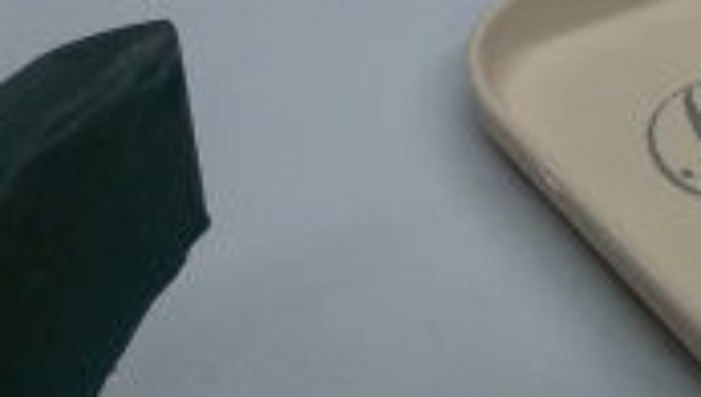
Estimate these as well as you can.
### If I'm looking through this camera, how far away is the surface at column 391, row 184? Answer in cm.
roughly 16.8 cm

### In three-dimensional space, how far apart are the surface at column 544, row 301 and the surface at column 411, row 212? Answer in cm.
roughly 3.0 cm

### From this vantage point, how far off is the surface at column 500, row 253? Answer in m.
roughly 0.155 m

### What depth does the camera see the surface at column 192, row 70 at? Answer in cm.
roughly 19.1 cm

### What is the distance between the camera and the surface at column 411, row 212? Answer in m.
roughly 0.163 m

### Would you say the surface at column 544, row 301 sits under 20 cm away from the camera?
yes

